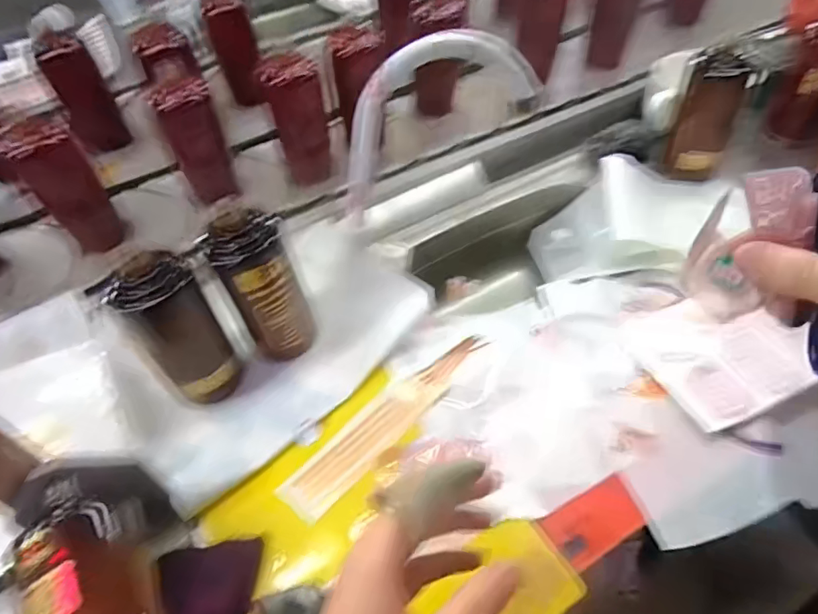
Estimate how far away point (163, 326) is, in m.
0.467
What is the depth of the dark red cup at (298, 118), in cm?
73.9
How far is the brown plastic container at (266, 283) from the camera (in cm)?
52.9
